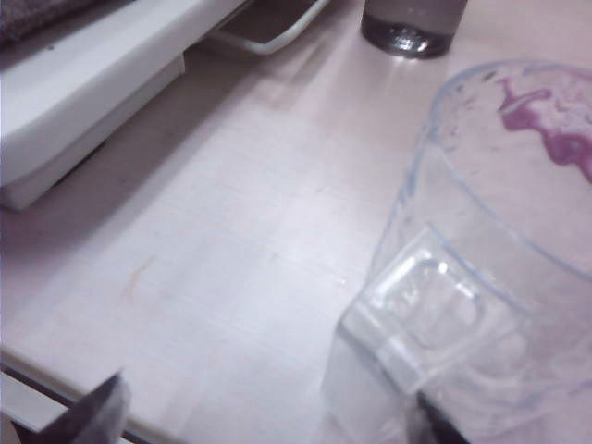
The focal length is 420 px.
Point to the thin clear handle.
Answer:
[421, 319]

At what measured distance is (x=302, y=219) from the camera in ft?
0.654

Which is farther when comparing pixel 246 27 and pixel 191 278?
pixel 246 27

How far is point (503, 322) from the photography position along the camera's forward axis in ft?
0.584

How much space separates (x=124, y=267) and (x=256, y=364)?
6.8cm

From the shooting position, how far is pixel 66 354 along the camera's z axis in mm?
148

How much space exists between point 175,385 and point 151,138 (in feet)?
0.435

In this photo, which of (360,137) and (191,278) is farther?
(360,137)

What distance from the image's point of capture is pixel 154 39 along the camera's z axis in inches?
7.05

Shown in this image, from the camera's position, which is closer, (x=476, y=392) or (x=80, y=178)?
(x=476, y=392)

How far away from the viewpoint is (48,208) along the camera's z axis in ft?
0.613

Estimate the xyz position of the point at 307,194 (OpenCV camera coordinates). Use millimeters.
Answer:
(2, -14, 210)

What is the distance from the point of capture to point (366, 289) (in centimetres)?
17.8

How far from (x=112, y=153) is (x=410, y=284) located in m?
0.159

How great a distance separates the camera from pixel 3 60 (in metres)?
0.152

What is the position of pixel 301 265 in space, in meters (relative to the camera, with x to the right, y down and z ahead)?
(-0.001, 0.018, 0.183)

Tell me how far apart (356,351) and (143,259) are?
94 millimetres

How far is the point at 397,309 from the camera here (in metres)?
0.175
